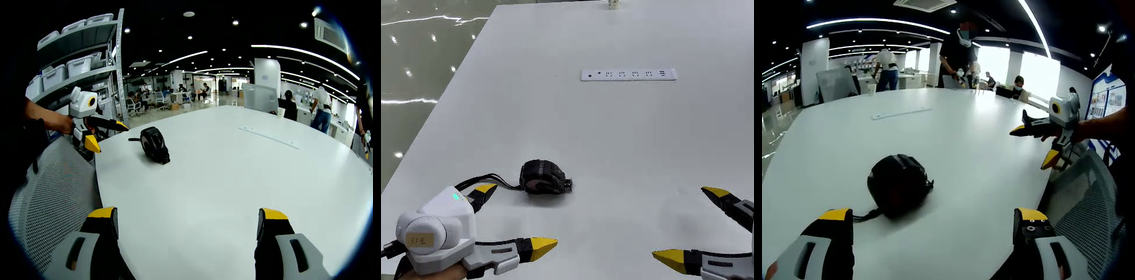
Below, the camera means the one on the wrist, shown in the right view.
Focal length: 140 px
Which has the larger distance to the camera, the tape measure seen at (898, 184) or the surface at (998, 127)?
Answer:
The surface at (998, 127).
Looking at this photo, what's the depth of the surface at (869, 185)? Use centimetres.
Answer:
16.1 centimetres.
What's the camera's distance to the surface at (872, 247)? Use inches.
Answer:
5.0 inches.
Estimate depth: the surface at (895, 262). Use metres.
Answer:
0.120 metres.
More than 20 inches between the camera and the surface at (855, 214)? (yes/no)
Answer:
No.
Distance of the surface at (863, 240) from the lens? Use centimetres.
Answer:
13.1 centimetres.
